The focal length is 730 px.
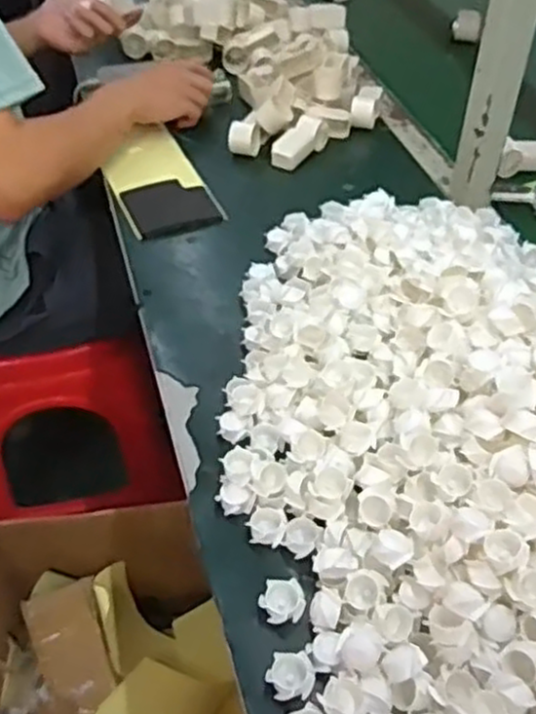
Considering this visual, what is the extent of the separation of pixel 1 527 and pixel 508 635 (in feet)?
2.37

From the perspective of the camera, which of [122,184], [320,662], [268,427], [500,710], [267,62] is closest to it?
[500,710]

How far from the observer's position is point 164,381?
0.70m

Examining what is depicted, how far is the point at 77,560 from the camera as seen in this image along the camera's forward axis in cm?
102.6

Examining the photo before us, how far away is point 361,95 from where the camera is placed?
1065mm

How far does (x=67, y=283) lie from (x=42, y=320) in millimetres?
70

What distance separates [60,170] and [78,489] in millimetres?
908

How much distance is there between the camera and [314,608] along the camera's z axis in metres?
0.50

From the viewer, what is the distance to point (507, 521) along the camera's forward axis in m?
0.48

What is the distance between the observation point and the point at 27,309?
104.9 cm

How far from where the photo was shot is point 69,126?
0.90 metres

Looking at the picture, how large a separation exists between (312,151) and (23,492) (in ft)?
3.54

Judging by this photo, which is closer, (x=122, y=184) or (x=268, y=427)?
(x=268, y=427)

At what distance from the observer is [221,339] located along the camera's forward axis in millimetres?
734

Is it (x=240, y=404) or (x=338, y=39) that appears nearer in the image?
(x=240, y=404)

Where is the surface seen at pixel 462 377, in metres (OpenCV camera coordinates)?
(0.155, 0.018, 0.580)

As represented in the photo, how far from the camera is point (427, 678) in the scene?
1.480ft

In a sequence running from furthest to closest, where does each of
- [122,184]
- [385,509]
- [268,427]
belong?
1. [122,184]
2. [268,427]
3. [385,509]

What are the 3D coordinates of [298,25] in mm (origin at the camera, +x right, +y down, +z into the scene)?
(49, -511, 1212)

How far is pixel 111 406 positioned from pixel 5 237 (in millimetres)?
352

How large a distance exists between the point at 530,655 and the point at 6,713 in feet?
2.34

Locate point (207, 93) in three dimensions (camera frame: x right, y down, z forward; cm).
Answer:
(-8.4, -36.5, 108.0)

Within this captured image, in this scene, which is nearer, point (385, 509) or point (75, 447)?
point (385, 509)
